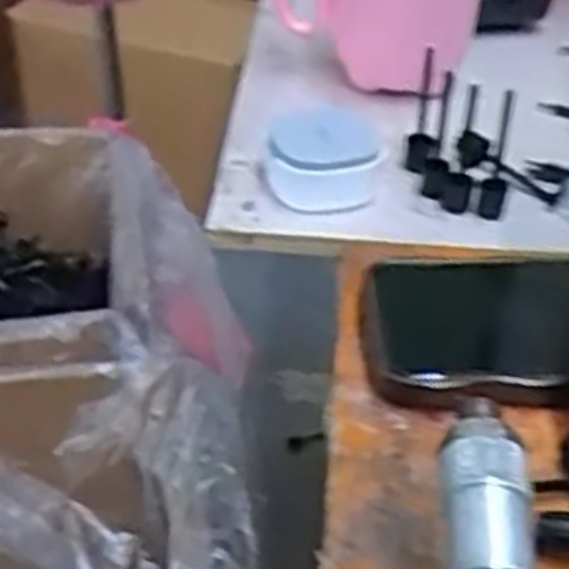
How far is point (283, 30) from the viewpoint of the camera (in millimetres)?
596

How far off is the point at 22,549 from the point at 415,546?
1.761 feet

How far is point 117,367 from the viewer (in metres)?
0.783

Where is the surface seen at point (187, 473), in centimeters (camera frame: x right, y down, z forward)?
(-6.5, 12.9, 70.2)

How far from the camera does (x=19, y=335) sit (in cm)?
82.0

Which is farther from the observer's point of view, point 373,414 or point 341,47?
point 341,47

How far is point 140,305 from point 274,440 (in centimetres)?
56.1

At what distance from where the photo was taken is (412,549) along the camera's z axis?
330 mm

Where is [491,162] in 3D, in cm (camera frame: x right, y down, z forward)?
(10.5, -6.2, 52.0)

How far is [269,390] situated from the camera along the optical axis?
4.541 feet

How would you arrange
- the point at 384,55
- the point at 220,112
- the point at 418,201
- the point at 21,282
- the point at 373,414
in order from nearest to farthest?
the point at 373,414 → the point at 418,201 → the point at 384,55 → the point at 21,282 → the point at 220,112

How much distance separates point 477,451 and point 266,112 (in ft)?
0.955

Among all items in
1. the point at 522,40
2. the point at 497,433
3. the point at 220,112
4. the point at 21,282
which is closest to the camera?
the point at 497,433

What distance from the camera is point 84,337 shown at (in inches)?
32.67

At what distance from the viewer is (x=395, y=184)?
504 mm

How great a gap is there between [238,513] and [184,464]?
0.201 ft

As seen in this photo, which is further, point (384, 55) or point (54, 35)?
point (54, 35)

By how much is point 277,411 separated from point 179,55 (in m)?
0.603

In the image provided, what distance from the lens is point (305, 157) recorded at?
0.478 metres

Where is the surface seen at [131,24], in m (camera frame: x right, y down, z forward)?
(-0.242, -0.413, 1.670)

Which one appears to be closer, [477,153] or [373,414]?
[373,414]

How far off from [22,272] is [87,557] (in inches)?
14.65

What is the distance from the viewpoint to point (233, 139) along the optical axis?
533 millimetres
